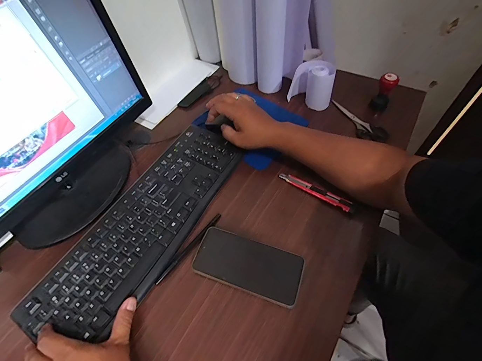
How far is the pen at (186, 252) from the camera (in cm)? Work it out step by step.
Edges: (221, 214), (154, 283)
Physical size parallel to the image plane: about 15.6 cm
Size in the image = sqrt((221 - 154)^2 + (283 - 214)^2) = 96 px
Focal length: about 250 px
Distance = focal length * physical size / size in the image = 250 * 15.6 / 96 = 40.6 cm
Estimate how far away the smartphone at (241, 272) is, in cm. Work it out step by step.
Edges: (199, 246), (300, 284)
Physical size parallel to the image plane: about 16.7 cm
Size in the image = sqrt((300 - 199)^2 + (284 - 246)^2) = 108 px
Distance = focal length * physical size / size in the image = 250 * 16.7 / 108 = 38.7 cm
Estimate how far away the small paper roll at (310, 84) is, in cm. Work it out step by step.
Edges: (325, 60), (308, 108)
Physical size parallel to the image plane: about 11.3 cm
Size in the image = sqrt((325 - 308)^2 + (108 - 60)^2) = 51 px
Distance = focal length * physical size / size in the image = 250 * 11.3 / 51 = 55.4 cm
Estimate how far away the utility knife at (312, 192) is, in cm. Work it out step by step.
Edges: (280, 173), (352, 209)
Physical size parallel to the image plane: about 14.7 cm
Size in the image = sqrt((352 - 280)^2 + (209 - 173)^2) = 80 px
Distance = focal length * physical size / size in the image = 250 * 14.7 / 80 = 45.9 cm
